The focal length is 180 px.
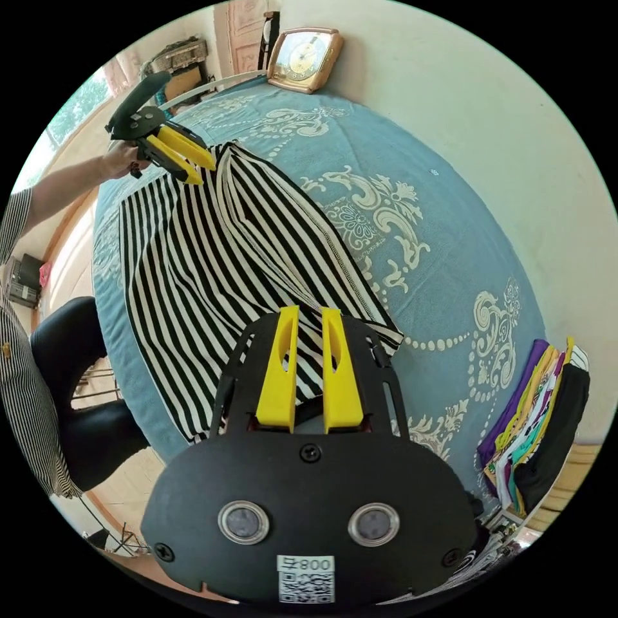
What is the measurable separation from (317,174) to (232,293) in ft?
0.79

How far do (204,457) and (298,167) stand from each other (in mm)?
367

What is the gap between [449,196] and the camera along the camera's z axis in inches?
10.30

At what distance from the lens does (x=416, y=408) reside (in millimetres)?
197

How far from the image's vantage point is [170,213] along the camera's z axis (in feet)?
0.71

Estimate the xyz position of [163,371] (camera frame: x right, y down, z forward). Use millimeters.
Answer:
(-182, 71, 172)

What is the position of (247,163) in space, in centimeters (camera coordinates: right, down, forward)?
(-10.8, -25.4, 23.3)

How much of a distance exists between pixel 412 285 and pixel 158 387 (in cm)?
36.2

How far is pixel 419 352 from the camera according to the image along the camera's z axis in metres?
0.21

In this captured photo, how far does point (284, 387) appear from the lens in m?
0.07

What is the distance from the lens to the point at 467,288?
23.3 centimetres

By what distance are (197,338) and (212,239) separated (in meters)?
0.13

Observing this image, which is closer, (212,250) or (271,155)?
(212,250)

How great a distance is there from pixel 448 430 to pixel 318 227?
0.36m

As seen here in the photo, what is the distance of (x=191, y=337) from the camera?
0.19 metres

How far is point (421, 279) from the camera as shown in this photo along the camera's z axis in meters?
0.23

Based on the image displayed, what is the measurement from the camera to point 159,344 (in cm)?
18.1

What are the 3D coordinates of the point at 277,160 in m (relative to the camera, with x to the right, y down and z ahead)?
(-0.062, -0.278, 0.256)

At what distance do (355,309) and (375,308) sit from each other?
0.03 m

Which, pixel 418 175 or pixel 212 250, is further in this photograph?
pixel 418 175
